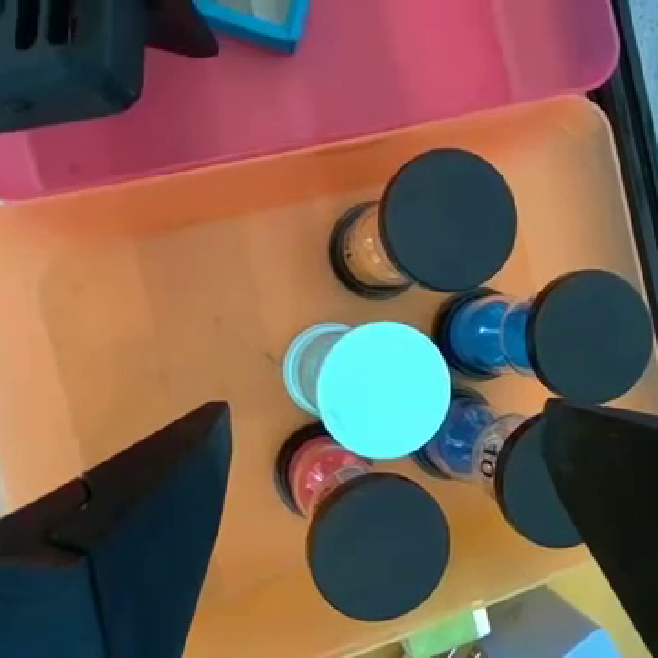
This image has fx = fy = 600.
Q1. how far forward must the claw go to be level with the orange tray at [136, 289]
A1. 16.1 cm.

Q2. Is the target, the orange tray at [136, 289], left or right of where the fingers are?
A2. Left.

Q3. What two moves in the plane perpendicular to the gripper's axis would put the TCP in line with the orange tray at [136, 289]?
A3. 10.2 cm to the left, 2.2 cm down.

